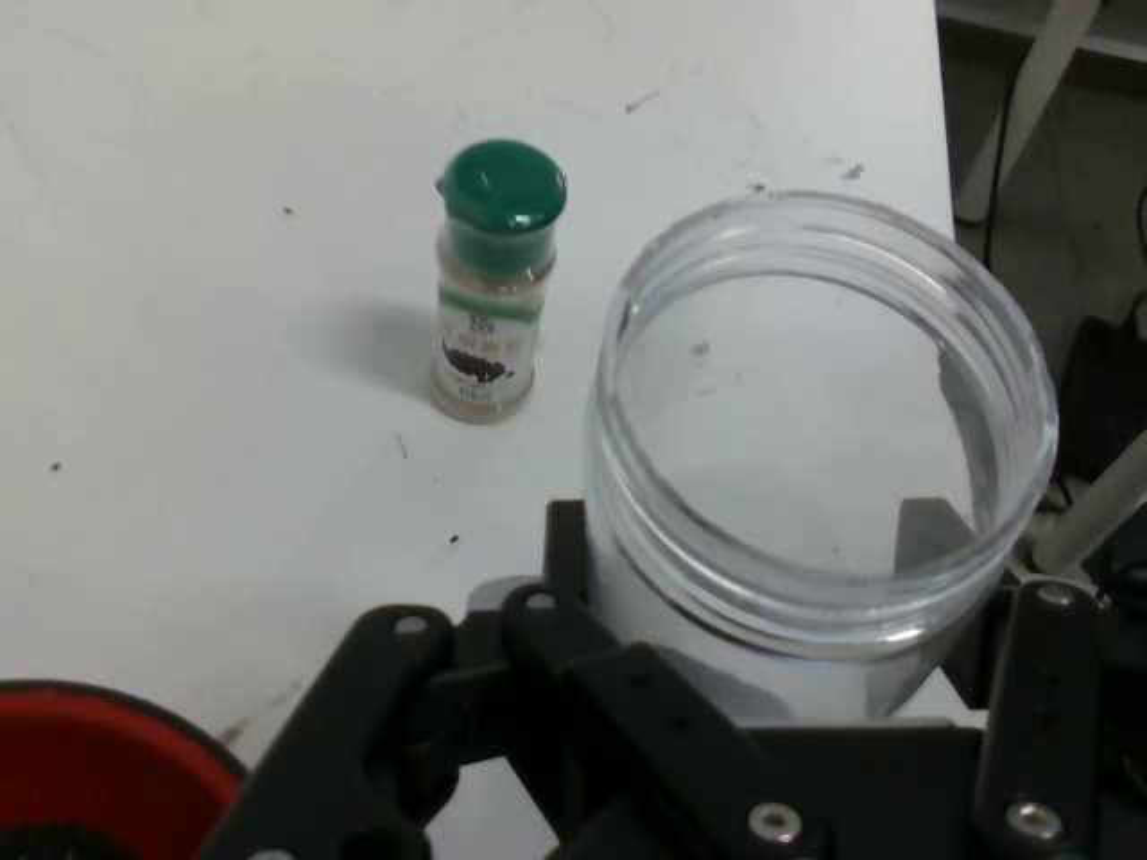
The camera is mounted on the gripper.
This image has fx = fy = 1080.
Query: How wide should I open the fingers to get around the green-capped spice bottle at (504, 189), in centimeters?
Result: about 3.3 centimeters
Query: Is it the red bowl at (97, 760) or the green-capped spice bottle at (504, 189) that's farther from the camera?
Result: the green-capped spice bottle
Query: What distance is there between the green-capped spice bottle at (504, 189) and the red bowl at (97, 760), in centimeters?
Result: about 18.8 centimeters
